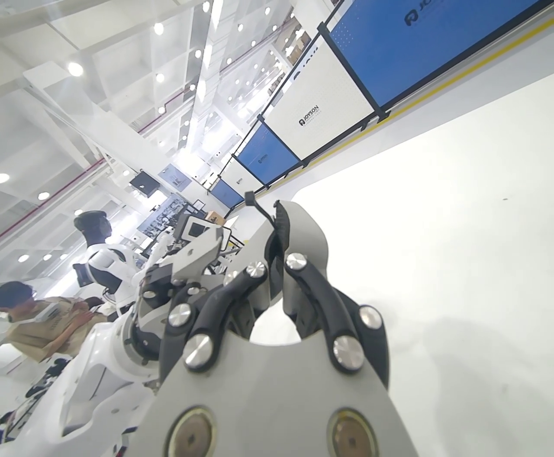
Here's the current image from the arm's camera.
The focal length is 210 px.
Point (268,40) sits 570 cm from the camera.
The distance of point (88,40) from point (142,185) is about 288 cm.
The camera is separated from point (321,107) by 239 cm.
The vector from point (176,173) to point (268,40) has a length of 472 cm.
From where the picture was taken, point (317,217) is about 49 cm away.
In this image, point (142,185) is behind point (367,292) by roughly 455 cm.
